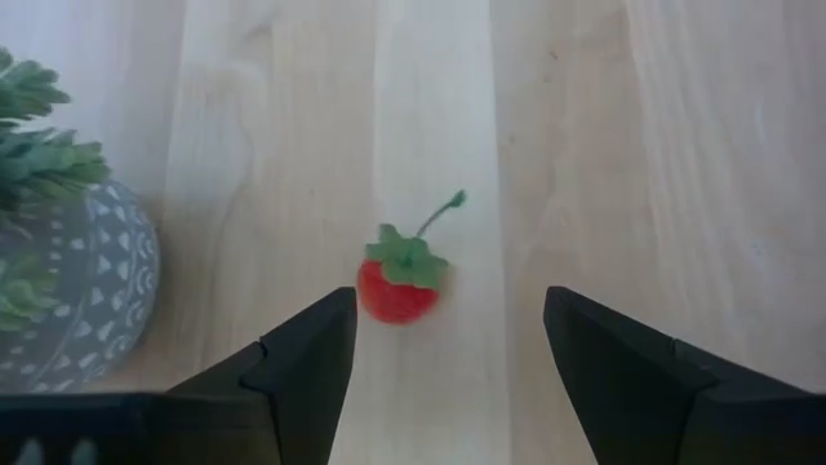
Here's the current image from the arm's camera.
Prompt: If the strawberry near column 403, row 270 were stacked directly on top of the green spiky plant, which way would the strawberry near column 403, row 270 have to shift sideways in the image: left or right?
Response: left

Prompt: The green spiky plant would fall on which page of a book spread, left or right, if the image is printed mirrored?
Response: right

